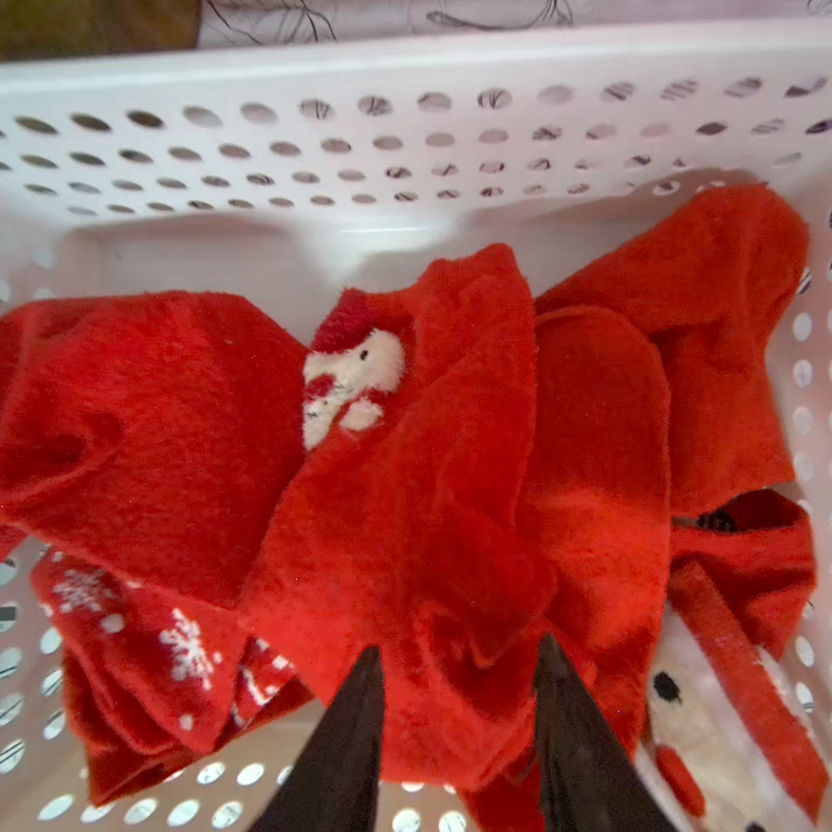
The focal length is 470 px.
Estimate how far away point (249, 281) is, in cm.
18.6
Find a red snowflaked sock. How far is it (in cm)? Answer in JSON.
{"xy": [701, 279], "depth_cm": 13.3}
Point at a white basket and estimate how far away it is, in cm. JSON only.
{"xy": [654, 114], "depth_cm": 12.1}
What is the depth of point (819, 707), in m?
0.15
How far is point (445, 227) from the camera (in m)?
0.18
